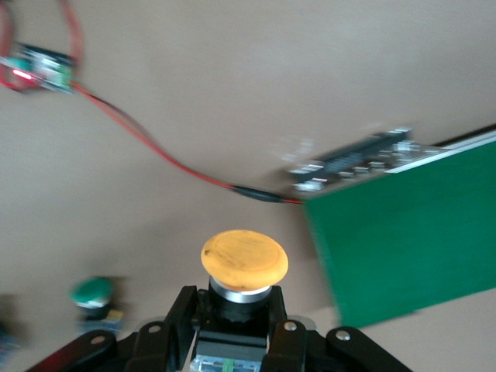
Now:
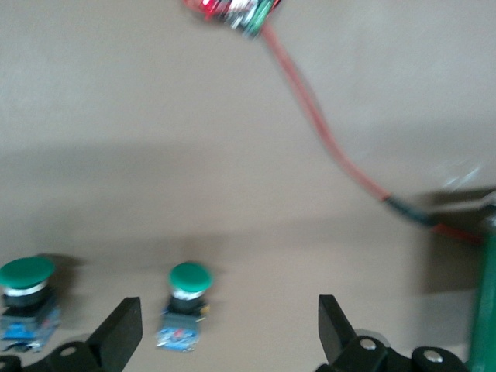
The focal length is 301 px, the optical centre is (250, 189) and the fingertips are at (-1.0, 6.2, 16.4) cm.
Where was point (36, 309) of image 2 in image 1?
out of view
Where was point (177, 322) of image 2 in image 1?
[95, 327]
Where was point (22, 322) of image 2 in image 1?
out of view
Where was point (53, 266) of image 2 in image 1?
out of view
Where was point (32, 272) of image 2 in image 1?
out of view
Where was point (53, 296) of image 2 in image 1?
[3, 328]
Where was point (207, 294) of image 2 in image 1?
[115, 299]
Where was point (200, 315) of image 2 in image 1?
[109, 318]
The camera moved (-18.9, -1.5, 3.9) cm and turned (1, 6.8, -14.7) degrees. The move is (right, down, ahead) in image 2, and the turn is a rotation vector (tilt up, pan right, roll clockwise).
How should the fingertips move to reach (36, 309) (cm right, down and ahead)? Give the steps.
In image 1: out of view, so can't triangulate
Estimated depth ≈ 26.3 cm
Right of the camera ≈ -18.9 cm
Down from the camera ≈ 10.6 cm
Offset = (right, down, depth) - fingertips = (-18.9, 10.6, 26.3) - (-1.0, 6.2, 16.4) = (-17.9, 4.4, 9.9) cm
If I closed now, would that point be between the fingertips? no
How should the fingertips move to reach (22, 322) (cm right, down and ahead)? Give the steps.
In image 1: out of view, so can't triangulate
Estimated depth ≈ 25.7 cm
Right of the camera ≈ -19.6 cm
Down from the camera ≈ 11.5 cm
Offset = (right, down, depth) - fingertips = (-19.6, 11.5, 25.7) - (-1.0, 6.2, 16.4) = (-18.6, 5.3, 9.3) cm
If I closed now, would that point be between the fingertips? no
